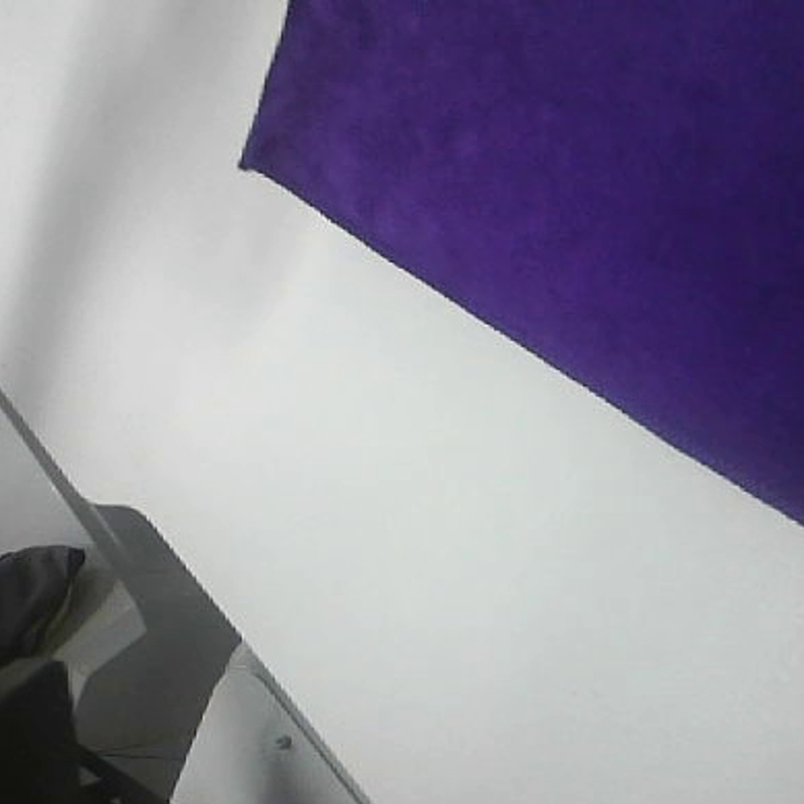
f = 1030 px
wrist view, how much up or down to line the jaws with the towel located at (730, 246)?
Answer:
Up by 2.8 cm.
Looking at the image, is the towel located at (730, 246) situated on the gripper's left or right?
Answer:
Right.
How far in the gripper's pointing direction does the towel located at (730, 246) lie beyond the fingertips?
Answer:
~17.0 cm.
